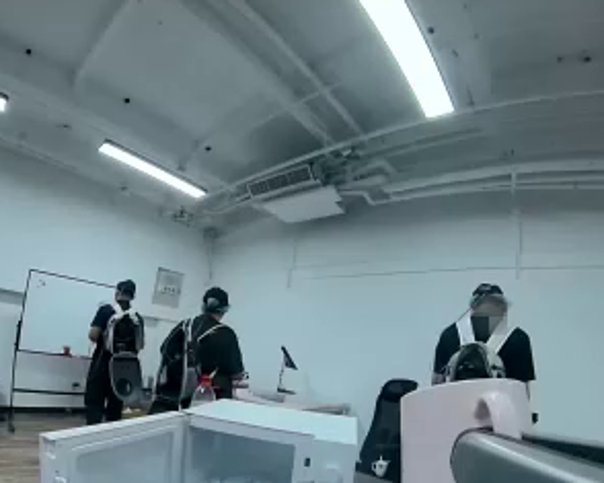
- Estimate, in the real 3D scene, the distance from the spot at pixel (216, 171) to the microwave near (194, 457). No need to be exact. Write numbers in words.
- Three hundred sixty-seven centimetres.
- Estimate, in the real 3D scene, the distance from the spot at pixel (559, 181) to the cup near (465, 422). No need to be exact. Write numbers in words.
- Two hundred eighty-seven centimetres.
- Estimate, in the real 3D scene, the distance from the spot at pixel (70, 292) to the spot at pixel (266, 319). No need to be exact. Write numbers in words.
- Two hundred thirty-six centimetres.
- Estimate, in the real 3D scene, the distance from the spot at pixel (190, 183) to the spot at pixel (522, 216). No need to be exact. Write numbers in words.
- Three hundred twenty-eight centimetres.
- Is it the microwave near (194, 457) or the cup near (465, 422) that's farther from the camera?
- The microwave.
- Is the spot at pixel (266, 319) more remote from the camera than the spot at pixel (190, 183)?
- Yes.
